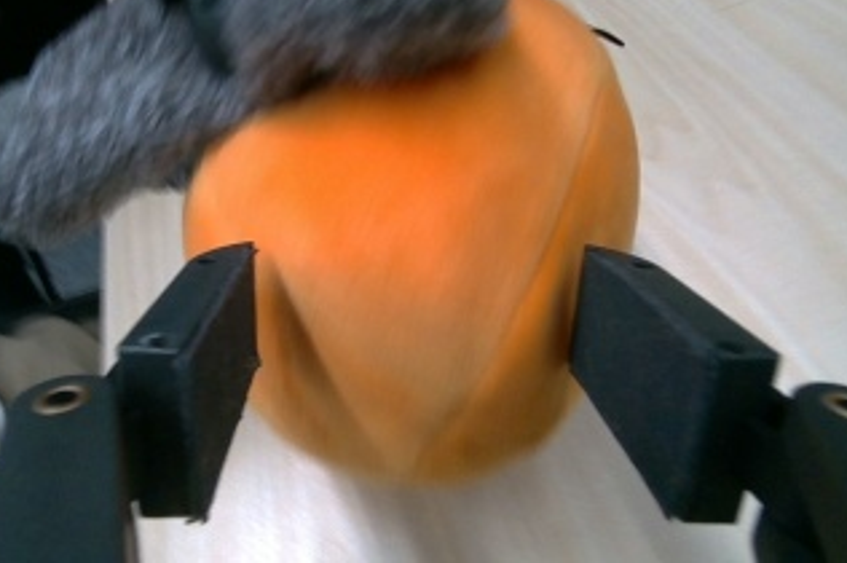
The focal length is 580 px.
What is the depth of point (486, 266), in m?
0.112
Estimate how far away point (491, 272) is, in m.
0.112
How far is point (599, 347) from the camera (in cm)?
9.1
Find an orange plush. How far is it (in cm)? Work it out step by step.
Pixel: (419, 194)
Opposite edges: (360, 90), (535, 443)
Size in pixels = √((535 - 360)² + (443 - 90)²) = 394 px
Real size ≈ 7.9 cm
Distance = focal length · real size / size in pixels = 580 · 7.9 / 394 = 11.6 cm
